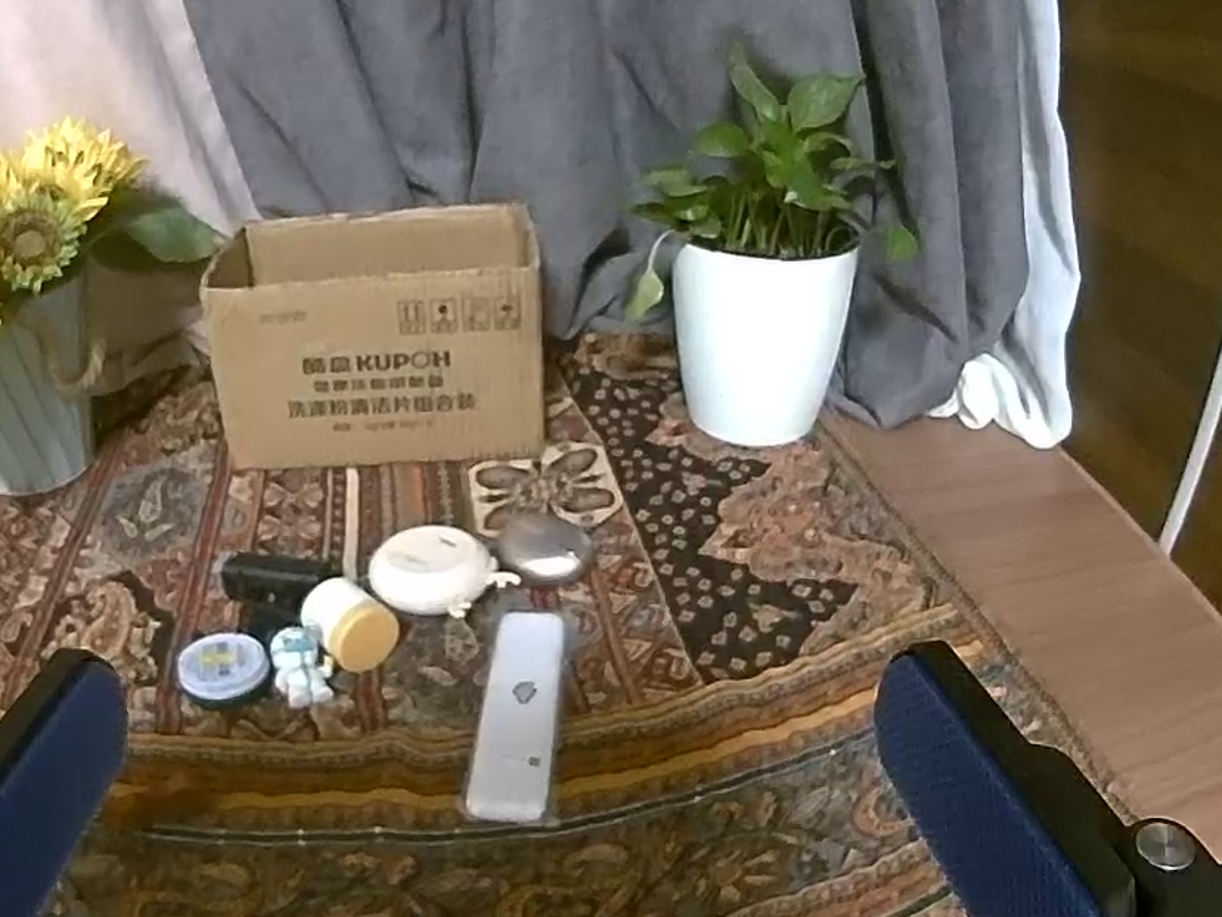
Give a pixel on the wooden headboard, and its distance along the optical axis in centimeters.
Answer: Not visible.
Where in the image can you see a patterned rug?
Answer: (337, 897)
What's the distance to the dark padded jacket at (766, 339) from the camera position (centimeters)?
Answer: No dark padded jacket in this image.
